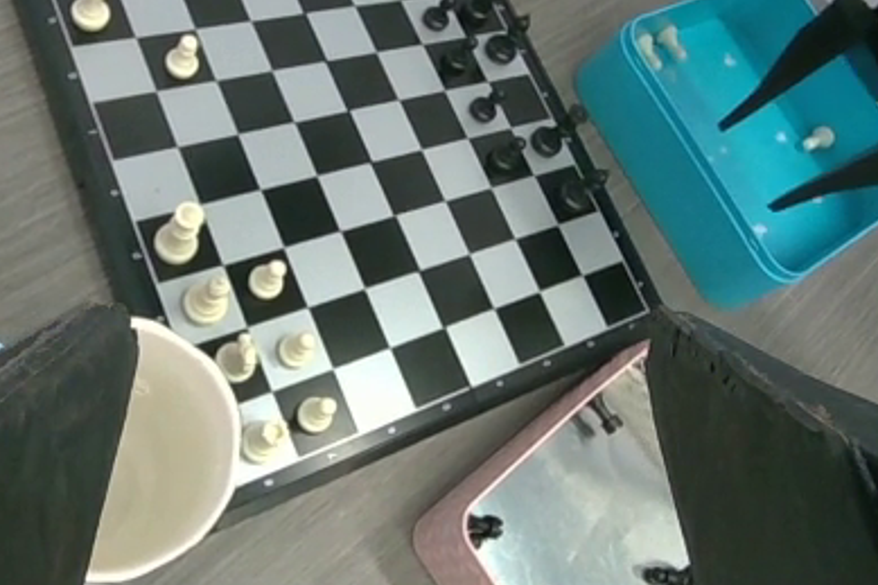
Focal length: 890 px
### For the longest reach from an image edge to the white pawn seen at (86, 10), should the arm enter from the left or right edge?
right

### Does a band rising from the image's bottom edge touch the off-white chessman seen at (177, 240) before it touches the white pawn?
yes

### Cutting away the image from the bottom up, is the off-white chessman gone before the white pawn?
yes

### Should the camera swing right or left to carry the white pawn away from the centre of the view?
right

